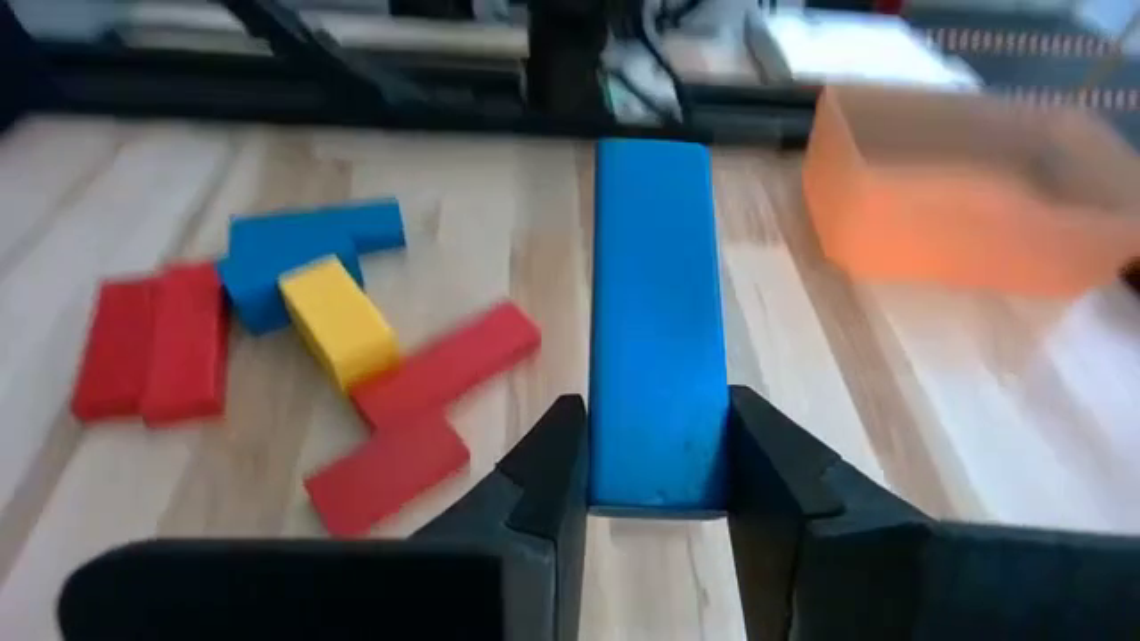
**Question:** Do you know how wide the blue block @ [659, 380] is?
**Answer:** 2.4 cm.

